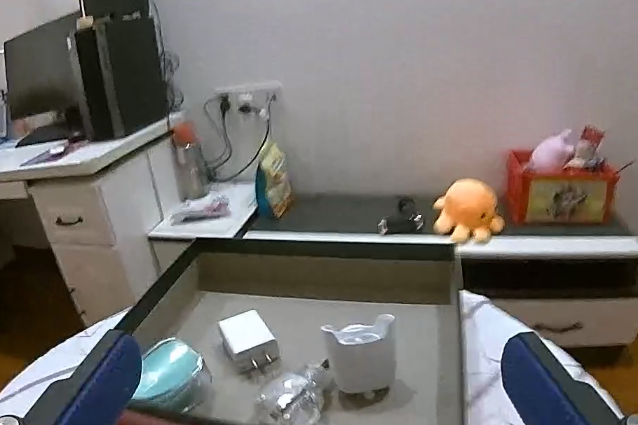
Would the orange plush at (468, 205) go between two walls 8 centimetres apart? no
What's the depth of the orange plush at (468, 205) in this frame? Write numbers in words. one hundred ten centimetres
